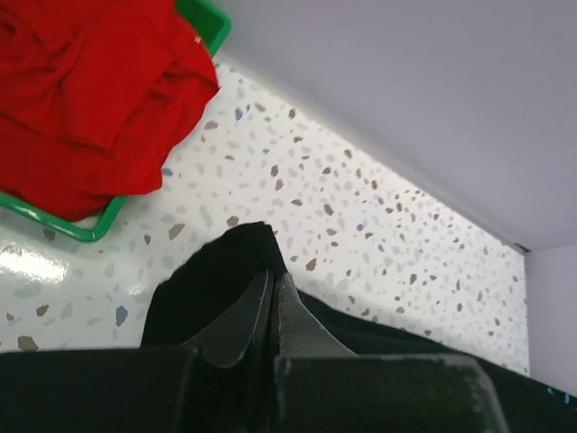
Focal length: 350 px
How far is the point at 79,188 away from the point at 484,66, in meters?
0.543 m
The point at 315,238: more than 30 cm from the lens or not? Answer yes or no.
yes
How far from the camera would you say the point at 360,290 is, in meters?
0.578 m
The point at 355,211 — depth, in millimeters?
619 mm
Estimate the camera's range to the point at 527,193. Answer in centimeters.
72.6 cm
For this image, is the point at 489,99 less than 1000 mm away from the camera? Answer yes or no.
yes
